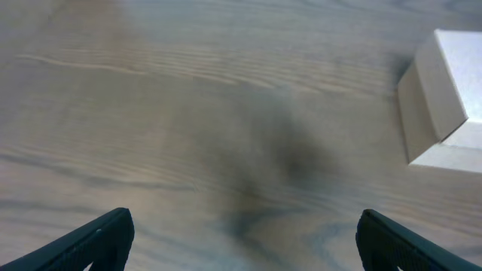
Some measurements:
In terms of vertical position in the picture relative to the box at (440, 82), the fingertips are further down.
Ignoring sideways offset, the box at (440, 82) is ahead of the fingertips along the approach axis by 18.8cm.
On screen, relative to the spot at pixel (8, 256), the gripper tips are higher.
